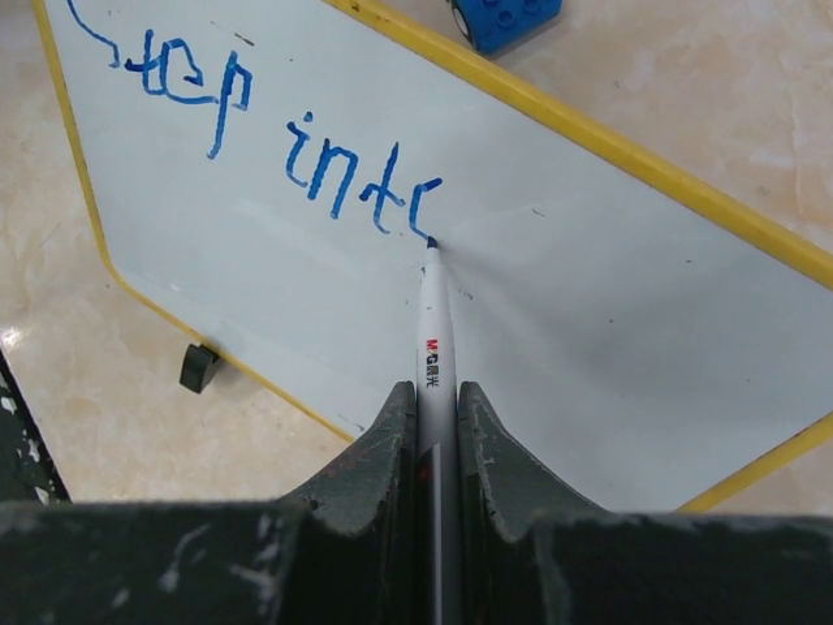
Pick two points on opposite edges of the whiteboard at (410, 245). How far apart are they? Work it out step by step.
Real size ≈ 29.6 cm
Edge pixels: (45, 40), (789, 458)
Size in the image = √((789 - 45)² + (458 - 40)²) = 853 px
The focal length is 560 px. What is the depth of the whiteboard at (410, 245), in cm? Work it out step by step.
Distance from the camera = focal length · real size / size in the image = 560 · 29.6 / 853 = 19.4 cm
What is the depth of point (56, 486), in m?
0.33
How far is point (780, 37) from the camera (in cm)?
31.6
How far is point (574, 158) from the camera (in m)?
0.14
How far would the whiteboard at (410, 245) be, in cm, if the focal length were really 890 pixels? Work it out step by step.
Distance from the camera = focal length · real size / size in the image = 890 · 29.6 / 853 = 30.9 cm
